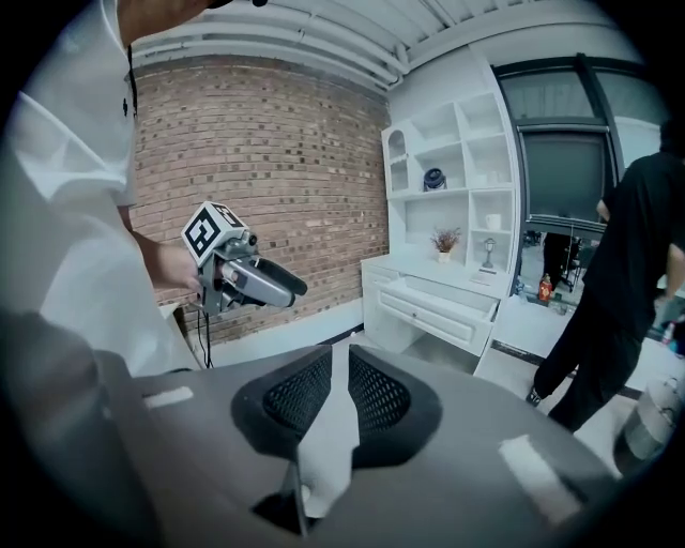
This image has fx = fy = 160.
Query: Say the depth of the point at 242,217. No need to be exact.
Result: Approximately 0.90 m.
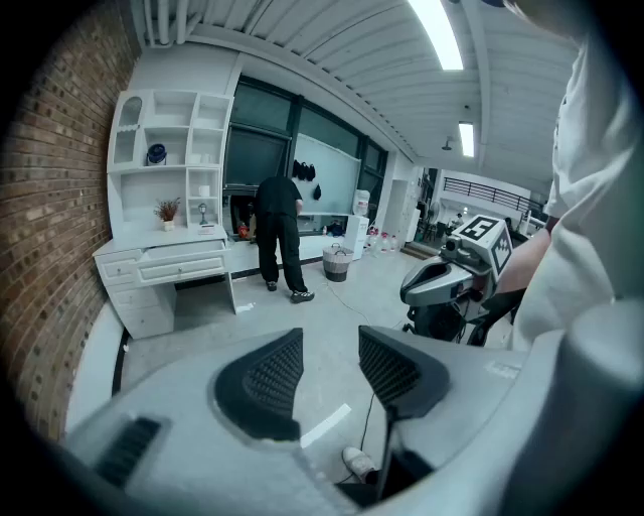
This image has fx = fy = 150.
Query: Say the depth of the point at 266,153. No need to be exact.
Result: Approximately 1.76 m.
